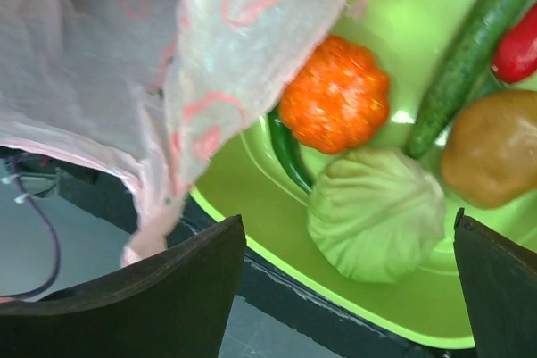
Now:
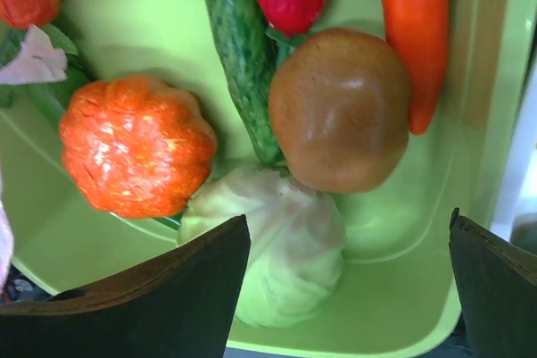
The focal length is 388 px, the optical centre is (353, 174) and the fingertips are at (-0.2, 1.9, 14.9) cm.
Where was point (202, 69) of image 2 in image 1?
[402, 67]
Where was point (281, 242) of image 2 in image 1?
[420, 211]
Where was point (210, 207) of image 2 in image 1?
[374, 161]
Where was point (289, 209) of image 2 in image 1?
[431, 192]
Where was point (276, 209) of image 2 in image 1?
[423, 187]
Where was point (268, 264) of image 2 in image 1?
[403, 224]
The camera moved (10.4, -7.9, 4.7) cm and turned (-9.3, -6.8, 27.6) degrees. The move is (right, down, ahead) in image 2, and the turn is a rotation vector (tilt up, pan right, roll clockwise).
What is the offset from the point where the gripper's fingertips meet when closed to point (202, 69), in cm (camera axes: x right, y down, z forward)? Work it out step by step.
Same point in image 1: (402, 67)
Lens distortion: small
Corrected for the turn = (402, 67) rotated by (9.3, 6.8, -27.6) degrees = (377, -27)
Shift in x = 377 - 202 = 175 px
Pixels from centre = 377 - 353 = 24 px
Depth = (focal length · move right - pixels from centre · move ahead) / shift = (388 · 10.4 - 24 · 4.7) / 175 = (4035.2 - 112.8) / 175 = 3922.4 / 175 = 22.4 cm
Right of the camera = (x - centre x) · depth / focal length = (202 - 353) · 22.4 / 388 = -8.7 cm
Down from the camera = (y - centre y) · depth / focal length = (69 - 174) · 22.4 / 388 = -6.1 cm
From the fingertips = (right, down, depth) - fingertips = (-8.7, -6.1, 22.4) - (-0.2, 1.9, 14.9) = (-8.5, -8.0, 7.5) cm
If I closed now, would that point be between the fingertips? no
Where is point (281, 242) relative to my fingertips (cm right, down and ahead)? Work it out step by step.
Same point in image 1: (420, 211)
Lens distortion: small
Corrected for the turn = (420, 211) rotated by (9.3, 6.8, -27.6) degrees = (462, 103)
Shift in x = 462 - 281 = 181 px
Pixels from centre = 462 - 353 = 109 px
Depth = (focal length · move right - pixels from centre · move ahead) / shift = (388 · 10.4 - 109 · 4.7) / 181 = (4035.2 - 512.3) / 181 = 3522.9 / 181 = 19.5 cm
Right of the camera = (x - centre x) · depth / focal length = (281 - 353) · 19.5 / 388 = -3.6 cm
Down from the camera = (y - centre y) · depth / focal length = (242 - 174) · 19.5 / 388 = 3.4 cm
From the fingertips = (right, down, depth) - fingertips = (-3.6, 3.4, 19.5) - (-0.2, 1.9, 14.9) = (-3.4, 1.5, 4.6) cm
If I closed now, would that point be between the fingertips? no
